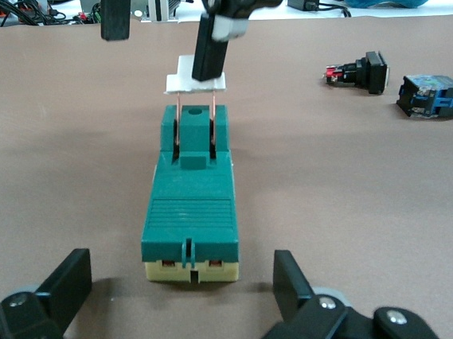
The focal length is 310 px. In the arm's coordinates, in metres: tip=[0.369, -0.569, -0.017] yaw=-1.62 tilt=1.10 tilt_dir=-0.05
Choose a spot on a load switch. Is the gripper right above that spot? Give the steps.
Load switch: pixel (192, 196)
Spot straight below the gripper: (181, 268)
Gap right in the picture ≈ 0.007 m
Gap up in the picture ≈ 0.013 m
Picture right, in the arm's axes = (cos(yaw), sin(yaw)) = (cos(-1.62), sin(-1.62)) = (-0.049, -0.999)
Picture up, in the arm's axes = (-sin(yaw), cos(yaw)) = (0.999, -0.049)
Move = gap right × picture right + gap up × picture up = 0.007 × (-0.049, -0.999) + 0.013 × (0.999, -0.049) = (0.013, -0.008) m
New position = tip + move = (0.369, -0.569) + (0.013, -0.008) = (0.382, -0.577) m
Distance to move = √(0.013² + (-0.008)²) = 0.015 m
Lined up (within 0.02 m)? 0.015 < 0.02, so yes
